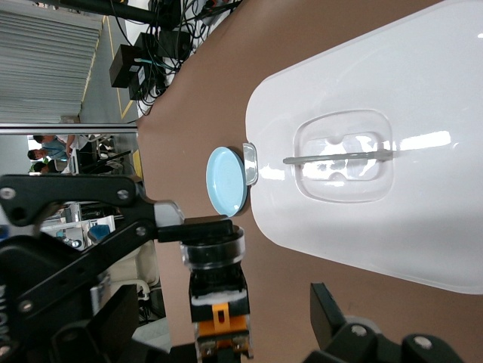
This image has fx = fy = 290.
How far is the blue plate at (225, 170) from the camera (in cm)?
75.2
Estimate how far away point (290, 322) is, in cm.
62.4
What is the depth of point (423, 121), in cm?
24.4
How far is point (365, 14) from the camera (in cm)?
43.0
